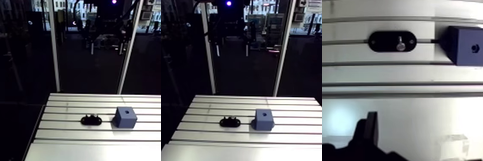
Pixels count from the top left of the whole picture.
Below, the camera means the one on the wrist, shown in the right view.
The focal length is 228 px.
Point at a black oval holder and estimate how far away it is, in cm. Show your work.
Pixel: (382, 41)
Edges: (367, 41), (416, 41)
Size in the image = 416 − 367 = 49 px
True size ≈ 10.7 cm
Depth = focal length × true size / size in the image = 228 × 10.7 / 49 = 49.8 cm
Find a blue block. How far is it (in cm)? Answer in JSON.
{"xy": [464, 38], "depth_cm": 42.1}
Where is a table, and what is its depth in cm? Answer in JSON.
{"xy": [440, 74], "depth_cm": 52.1}
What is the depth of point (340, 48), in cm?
49.2
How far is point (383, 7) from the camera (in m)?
0.462
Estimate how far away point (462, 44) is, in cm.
42.5
